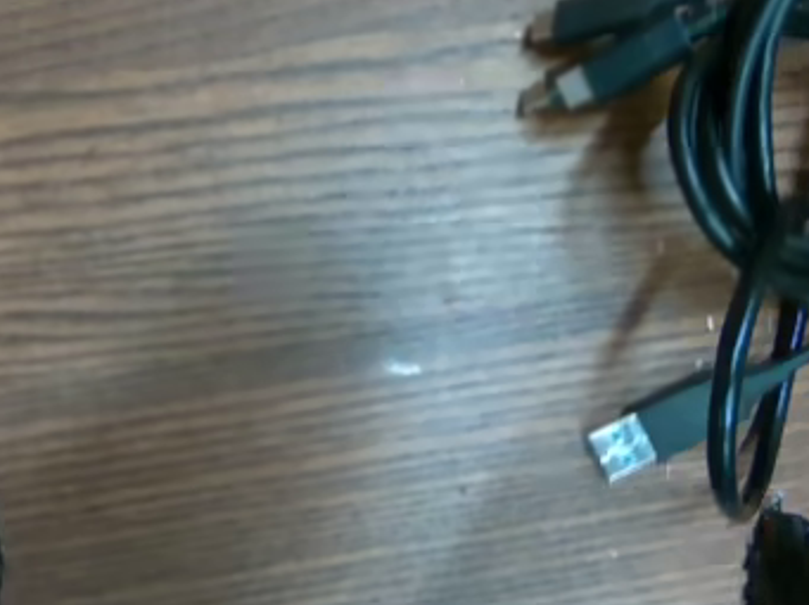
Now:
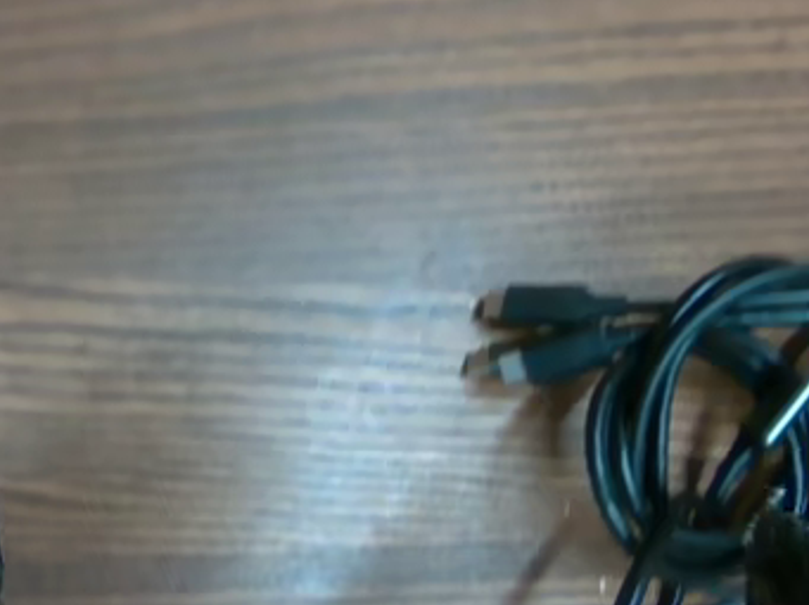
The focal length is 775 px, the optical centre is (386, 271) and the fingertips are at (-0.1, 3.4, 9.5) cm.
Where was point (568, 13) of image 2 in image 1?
out of view
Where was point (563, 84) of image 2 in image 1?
out of view
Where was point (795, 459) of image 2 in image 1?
out of view
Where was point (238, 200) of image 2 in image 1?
out of view
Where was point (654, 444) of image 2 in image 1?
[755, 134]
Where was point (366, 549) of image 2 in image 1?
[438, 319]
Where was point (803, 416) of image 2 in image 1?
out of view
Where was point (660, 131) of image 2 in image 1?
out of view
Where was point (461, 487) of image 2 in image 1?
[535, 239]
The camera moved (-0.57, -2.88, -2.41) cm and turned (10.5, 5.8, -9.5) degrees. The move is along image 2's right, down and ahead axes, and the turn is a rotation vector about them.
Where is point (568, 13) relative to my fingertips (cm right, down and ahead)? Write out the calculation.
In image 1: out of view, so can't triangulate
Depth by eye ≈ 26.8 cm
Right of the camera = (x − centre x) × depth ÷ focal length = (568 − 386) × 26.8 ÷ 775 = 6.3 cm
Down from the camera = (y − centre y) × depth ÷ focal length = (13 − 271) × 26.8 ÷ 775 = -8.9 cm
From the fingertips = (right, down, depth) − fingertips = (6.3, -8.9, 26.8) − (-0.1, 3.4, 9.5) = (6.4, -12.3, 17.3) cm
Between the fingers? no
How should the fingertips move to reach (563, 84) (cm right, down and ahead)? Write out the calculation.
In image 1: out of view, so can't triangulate
Depth by eye ≈ 26.0 cm
Right of the camera = (x − centre x) × depth ÷ focal length = (563 − 386) × 26.0 ÷ 775 = 5.9 cm
Down from the camera = (y − centre y) × depth ÷ focal length = (84 − 271) × 26.0 ÷ 775 = -6.3 cm
From the fingertips = (right, down, depth) − fingertips = (5.9, -6.3, 26.0) − (-0.1, 3.4, 9.5) = (6.0, -9.7, 16.5) cm
Between the fingers? no
